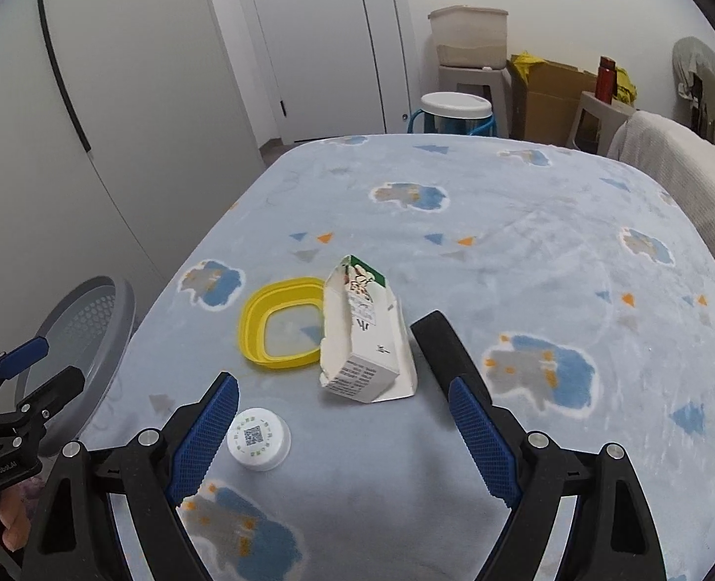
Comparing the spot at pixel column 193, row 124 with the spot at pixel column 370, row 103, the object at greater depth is the spot at pixel column 370, row 103.
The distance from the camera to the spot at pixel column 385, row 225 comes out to 0.293 m.
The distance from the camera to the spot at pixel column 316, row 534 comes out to 0.123 m.
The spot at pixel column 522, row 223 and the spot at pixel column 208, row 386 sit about 0.316 m from each other.
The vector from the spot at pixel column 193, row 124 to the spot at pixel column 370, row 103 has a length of 1.223 m.
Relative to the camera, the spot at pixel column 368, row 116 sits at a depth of 1.583 m.
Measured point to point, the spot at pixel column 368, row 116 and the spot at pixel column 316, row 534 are 1.865 m apart.
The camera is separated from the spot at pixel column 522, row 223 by 0.267 m.
